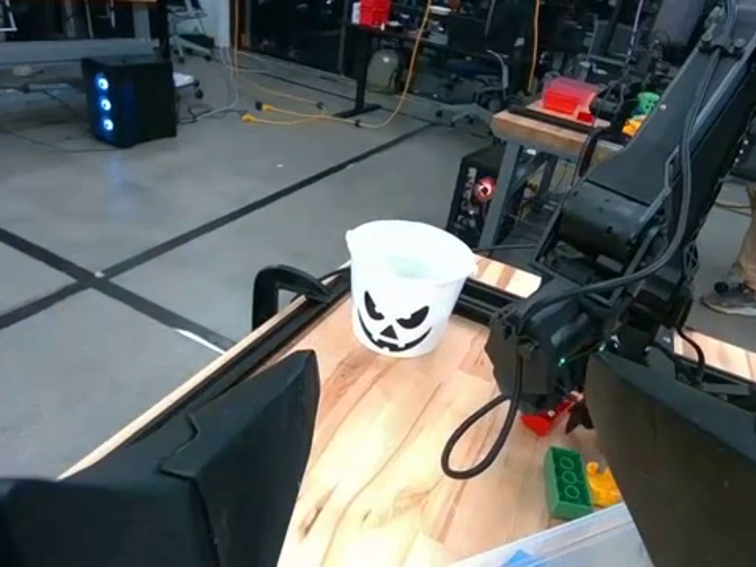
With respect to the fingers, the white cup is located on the left.
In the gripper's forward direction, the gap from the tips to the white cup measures 41.6 cm.
